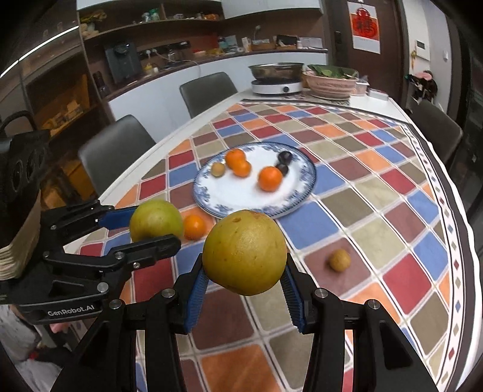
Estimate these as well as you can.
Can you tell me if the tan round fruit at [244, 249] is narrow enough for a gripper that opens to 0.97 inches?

No.

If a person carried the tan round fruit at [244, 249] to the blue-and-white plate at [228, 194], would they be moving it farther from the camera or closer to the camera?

Farther.

